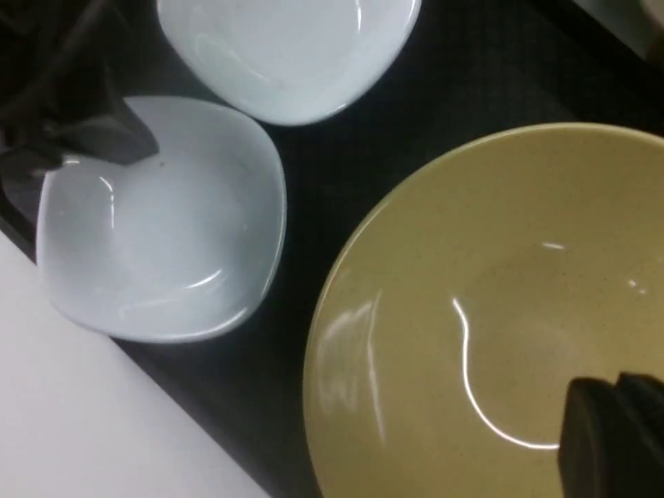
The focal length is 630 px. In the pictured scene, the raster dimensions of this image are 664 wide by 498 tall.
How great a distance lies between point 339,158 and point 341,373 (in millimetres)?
127

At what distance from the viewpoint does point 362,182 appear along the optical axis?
34.8 centimetres

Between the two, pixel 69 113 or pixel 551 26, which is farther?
pixel 551 26

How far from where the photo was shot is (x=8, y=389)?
1.202ft

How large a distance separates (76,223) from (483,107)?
228mm

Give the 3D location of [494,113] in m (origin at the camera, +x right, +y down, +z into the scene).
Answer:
(0.089, -0.074, 0.339)

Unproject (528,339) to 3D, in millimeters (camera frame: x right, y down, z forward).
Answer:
(102, 47, 319)

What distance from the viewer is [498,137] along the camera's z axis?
25.8 cm

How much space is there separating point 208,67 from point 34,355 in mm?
187

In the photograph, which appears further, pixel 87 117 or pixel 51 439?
pixel 51 439

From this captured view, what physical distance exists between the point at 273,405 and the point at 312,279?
7.1 cm

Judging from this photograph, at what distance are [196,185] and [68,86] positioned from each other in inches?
4.42

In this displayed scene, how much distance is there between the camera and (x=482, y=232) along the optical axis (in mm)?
301

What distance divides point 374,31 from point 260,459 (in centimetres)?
23.8

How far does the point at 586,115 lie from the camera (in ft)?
1.083

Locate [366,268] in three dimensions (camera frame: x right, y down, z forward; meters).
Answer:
(0.015, 0.008, 0.279)

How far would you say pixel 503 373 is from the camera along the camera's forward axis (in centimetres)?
32.0

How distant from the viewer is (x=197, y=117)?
0.341 meters

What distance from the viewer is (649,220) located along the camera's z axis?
27.0 centimetres

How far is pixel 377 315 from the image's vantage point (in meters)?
0.295
